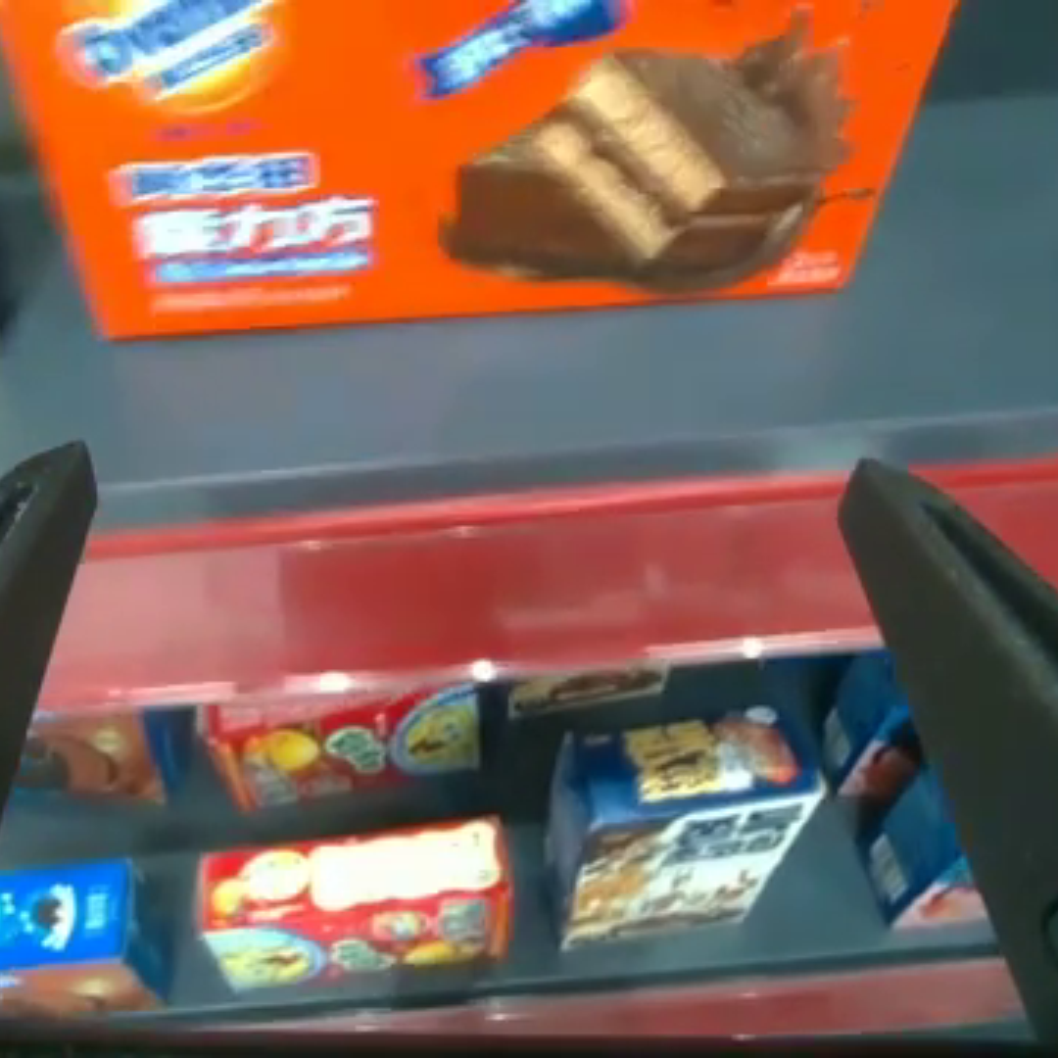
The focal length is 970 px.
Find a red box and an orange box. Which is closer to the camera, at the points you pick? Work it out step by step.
Red box: at (374, 900), depth ~ 43.1 cm
Orange box: at (362, 160), depth ~ 19.1 cm
Comparison: 19.1 < 43.1
Answer: orange box
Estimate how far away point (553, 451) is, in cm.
19.0
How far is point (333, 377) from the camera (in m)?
0.21
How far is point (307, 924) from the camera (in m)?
0.43
